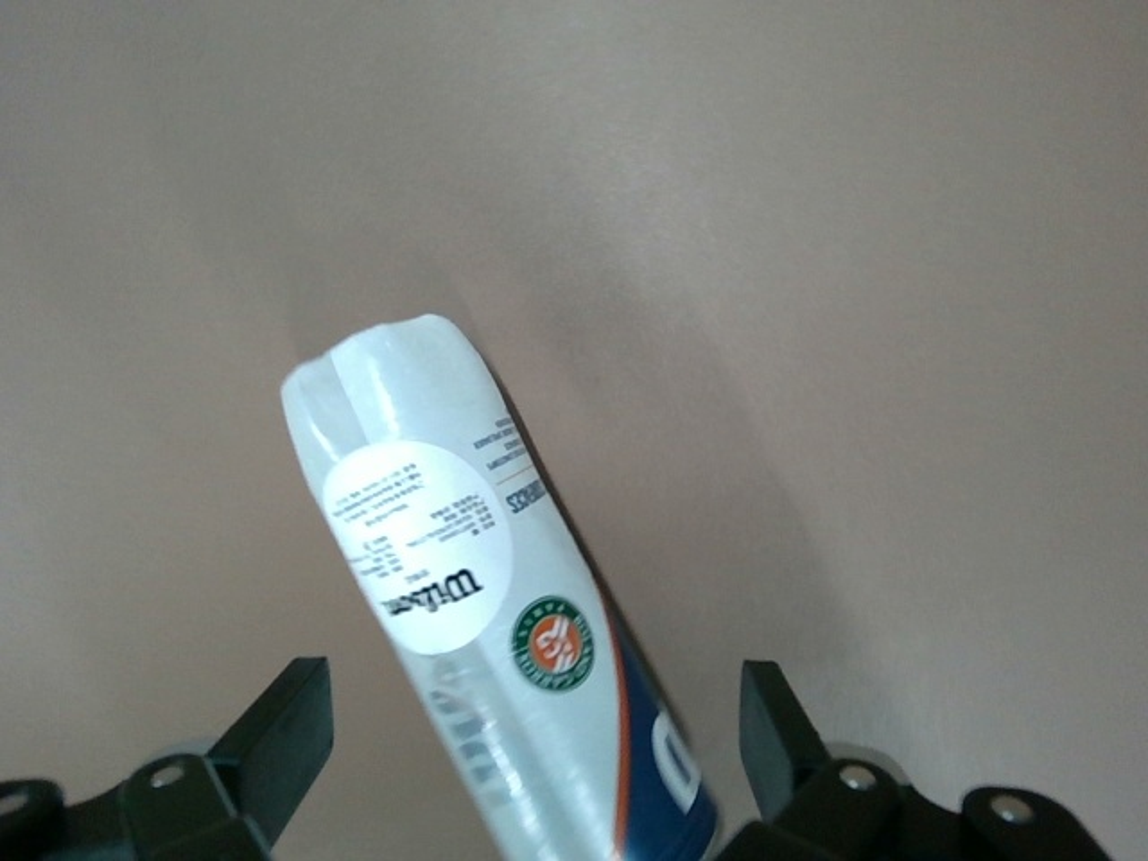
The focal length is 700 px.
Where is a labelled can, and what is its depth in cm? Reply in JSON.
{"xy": [576, 766], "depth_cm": 21.9}
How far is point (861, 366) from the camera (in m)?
0.26
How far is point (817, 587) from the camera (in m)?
0.27
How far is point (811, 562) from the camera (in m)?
0.27
